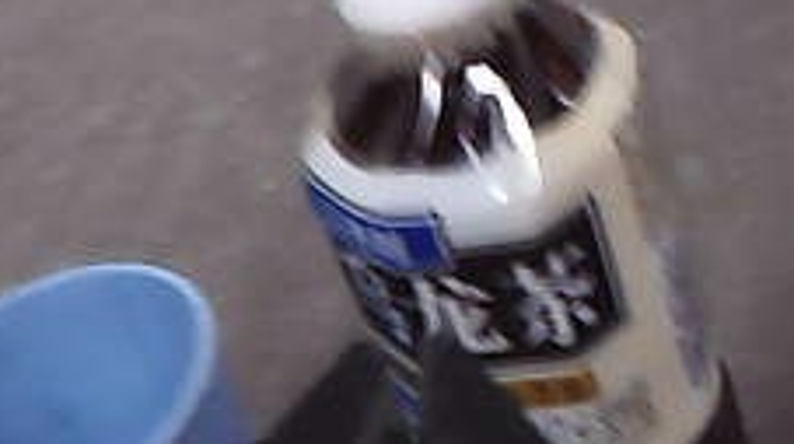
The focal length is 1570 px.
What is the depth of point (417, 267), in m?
0.253
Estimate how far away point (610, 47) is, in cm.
27.4
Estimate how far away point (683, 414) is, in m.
0.285
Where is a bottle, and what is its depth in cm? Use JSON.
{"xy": [480, 176], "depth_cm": 24.9}
